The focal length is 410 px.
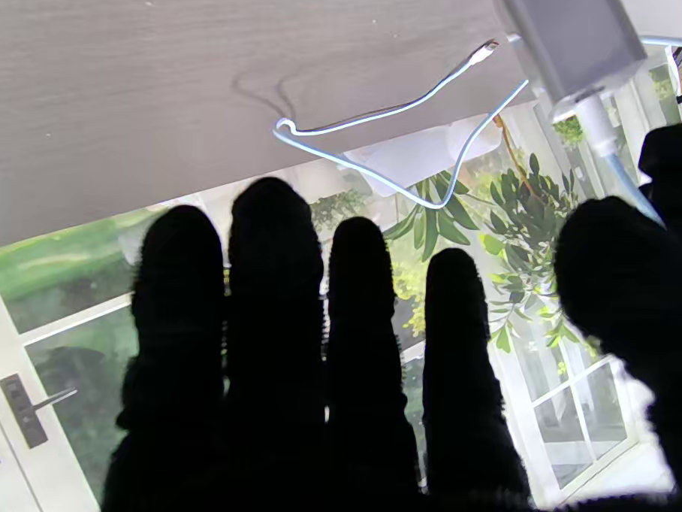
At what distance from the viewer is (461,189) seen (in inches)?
25.21

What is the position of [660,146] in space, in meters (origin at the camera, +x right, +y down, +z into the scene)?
(0.123, -0.042, 0.158)

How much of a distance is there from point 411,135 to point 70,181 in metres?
0.442

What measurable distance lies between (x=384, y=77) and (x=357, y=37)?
0.084 m

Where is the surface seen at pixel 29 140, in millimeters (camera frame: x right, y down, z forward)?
(-159, -59, 204)

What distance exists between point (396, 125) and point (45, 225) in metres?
0.376

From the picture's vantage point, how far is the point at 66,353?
41.9 centimetres

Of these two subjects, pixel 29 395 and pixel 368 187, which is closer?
pixel 29 395

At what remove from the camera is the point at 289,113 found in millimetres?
313

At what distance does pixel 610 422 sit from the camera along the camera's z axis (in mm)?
778

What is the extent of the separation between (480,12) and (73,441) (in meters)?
0.531

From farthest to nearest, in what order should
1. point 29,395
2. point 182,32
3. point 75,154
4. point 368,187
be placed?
point 368,187 > point 29,395 > point 75,154 > point 182,32

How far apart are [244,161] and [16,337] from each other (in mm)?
291

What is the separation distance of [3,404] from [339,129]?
43.1cm

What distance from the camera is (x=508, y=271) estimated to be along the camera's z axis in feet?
2.244

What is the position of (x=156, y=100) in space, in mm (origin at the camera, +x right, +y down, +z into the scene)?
(-98, -83, 215)

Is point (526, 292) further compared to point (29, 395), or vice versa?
point (526, 292)

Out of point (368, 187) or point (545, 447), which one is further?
point (545, 447)

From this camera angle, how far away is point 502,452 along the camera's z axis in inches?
4.03

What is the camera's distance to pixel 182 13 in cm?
15.9

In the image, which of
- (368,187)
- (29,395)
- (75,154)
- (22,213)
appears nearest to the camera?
(75,154)

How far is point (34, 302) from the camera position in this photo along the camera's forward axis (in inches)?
16.06

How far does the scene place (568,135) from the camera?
29.37 inches
